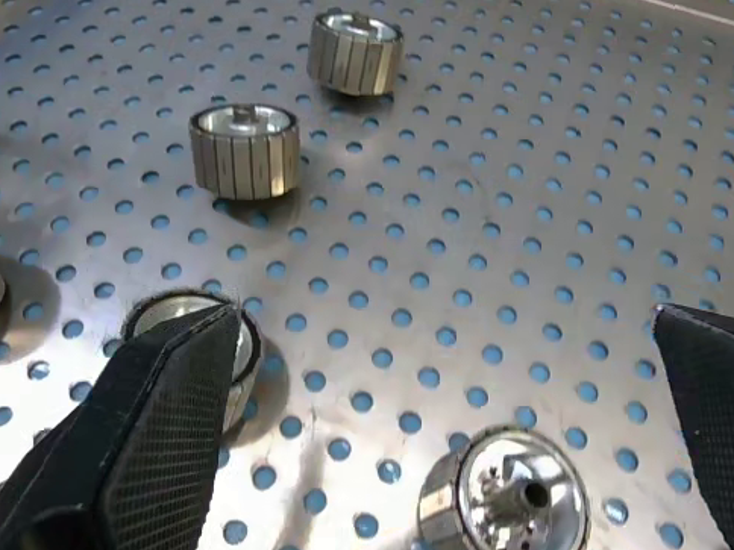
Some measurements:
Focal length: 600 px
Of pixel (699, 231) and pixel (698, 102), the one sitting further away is pixel (698, 102).
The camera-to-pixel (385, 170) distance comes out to 22.4 cm.
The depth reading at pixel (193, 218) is 20.8 cm.
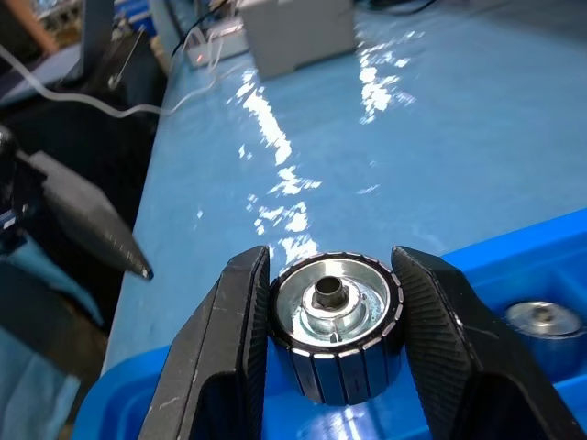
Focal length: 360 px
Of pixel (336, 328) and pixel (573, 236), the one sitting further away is pixel (573, 236).
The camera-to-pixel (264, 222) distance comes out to 33.2 cm.
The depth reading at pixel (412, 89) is 45.2 cm.
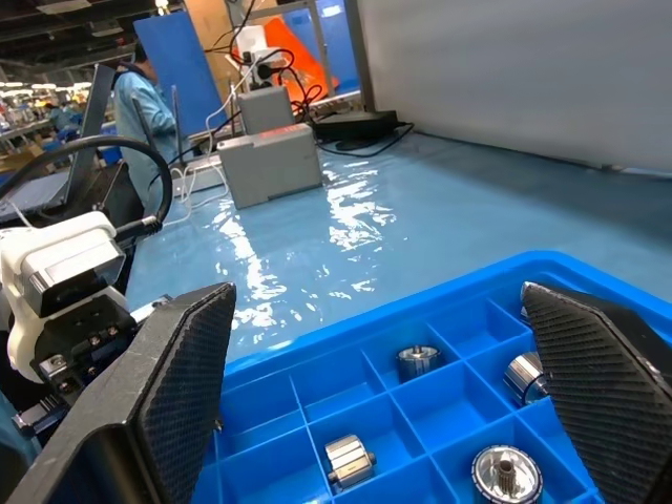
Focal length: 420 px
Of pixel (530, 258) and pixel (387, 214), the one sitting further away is pixel (387, 214).
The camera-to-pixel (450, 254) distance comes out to 47.4 cm.
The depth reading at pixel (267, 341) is 39.5 cm.
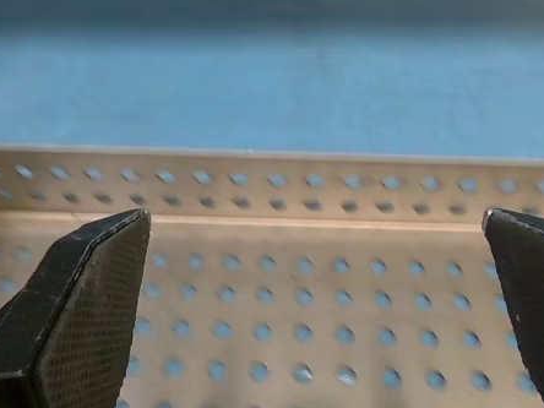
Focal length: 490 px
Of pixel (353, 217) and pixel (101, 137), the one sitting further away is pixel (101, 137).
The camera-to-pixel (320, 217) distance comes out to 21.7 cm.
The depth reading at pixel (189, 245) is 20.9 cm.
